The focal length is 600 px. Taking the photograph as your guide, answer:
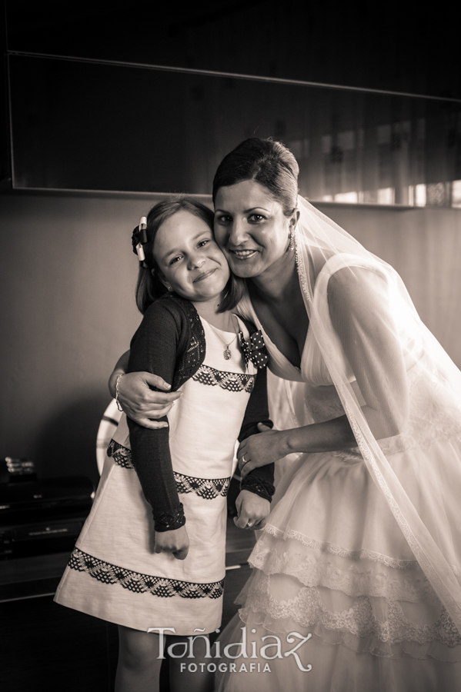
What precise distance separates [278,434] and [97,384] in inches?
54.4

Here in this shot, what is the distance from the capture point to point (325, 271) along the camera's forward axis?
118 centimetres

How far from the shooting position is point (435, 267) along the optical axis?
2.96 meters

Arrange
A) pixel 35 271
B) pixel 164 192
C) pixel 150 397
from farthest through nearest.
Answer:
pixel 35 271, pixel 164 192, pixel 150 397

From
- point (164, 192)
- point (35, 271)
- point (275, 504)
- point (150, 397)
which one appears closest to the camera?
point (150, 397)

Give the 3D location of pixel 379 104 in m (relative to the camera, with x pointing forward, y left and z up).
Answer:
(2.25, -0.56, 0.91)

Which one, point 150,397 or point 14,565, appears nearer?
point 150,397

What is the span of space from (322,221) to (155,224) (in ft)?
1.26

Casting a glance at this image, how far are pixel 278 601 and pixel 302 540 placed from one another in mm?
125

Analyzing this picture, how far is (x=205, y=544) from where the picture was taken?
1.21 metres

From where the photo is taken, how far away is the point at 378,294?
3.75 ft

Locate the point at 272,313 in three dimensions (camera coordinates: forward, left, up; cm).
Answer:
(136, -10, 7)

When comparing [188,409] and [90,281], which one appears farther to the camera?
[90,281]

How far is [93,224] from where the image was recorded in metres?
2.39

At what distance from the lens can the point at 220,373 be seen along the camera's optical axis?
1217 mm

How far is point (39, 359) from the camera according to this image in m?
2.38

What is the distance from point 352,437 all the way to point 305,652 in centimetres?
43

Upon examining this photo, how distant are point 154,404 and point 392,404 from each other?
1.48 ft

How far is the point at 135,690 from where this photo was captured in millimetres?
1177

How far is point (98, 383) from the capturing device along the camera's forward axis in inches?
96.7

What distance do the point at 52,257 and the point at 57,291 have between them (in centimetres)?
14

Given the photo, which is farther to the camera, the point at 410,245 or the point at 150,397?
the point at 410,245

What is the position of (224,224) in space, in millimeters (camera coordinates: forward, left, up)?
(1210, 13, 248)
